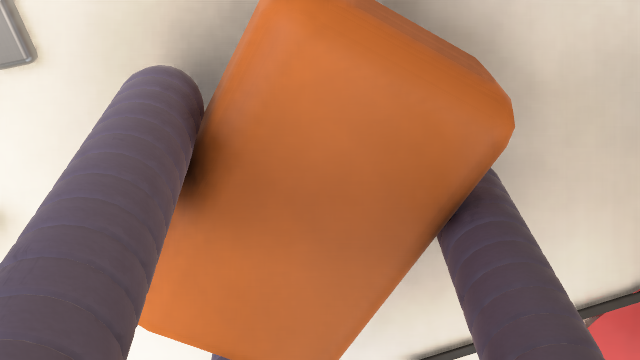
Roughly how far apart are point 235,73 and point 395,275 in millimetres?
50

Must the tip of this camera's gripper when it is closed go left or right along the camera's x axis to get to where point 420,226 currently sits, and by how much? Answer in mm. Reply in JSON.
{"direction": "right", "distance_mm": 25}

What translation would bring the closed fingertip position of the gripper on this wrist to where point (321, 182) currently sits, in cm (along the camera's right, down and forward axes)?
(0.7, -0.5, -3.8)

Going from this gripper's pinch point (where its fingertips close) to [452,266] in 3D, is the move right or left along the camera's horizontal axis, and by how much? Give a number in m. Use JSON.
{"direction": "right", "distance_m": 0.031}

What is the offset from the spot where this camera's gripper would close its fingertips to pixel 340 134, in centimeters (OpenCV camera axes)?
(1.0, -1.3, -4.2)

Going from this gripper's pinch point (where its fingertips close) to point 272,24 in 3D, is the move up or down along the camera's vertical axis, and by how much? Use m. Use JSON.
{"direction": "up", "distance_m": 0.030}

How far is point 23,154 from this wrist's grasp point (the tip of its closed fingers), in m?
0.07

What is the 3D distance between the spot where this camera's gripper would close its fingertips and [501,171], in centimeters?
5.6

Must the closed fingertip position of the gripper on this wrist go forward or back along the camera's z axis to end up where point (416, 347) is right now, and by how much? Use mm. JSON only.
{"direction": "forward", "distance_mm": 46}

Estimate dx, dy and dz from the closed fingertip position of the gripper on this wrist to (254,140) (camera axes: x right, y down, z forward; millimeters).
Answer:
(-4, -12, -42)

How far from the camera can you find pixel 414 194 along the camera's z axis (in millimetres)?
105

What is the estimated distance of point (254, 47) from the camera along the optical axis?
9.4cm

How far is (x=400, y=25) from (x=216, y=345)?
74 mm

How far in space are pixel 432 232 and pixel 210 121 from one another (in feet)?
0.15

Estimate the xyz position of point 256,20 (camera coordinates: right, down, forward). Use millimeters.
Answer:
(-10, -26, 96)

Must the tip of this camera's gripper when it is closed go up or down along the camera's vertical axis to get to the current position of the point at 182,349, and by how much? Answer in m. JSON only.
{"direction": "down", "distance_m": 0.047}

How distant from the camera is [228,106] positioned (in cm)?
9.8

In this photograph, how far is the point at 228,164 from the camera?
0.331ft

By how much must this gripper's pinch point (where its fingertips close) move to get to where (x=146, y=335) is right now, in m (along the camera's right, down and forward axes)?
(-0.047, 0.042, 0.040)

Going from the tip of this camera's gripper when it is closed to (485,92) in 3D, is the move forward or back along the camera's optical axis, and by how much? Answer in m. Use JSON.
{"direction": "back", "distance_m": 0.041}
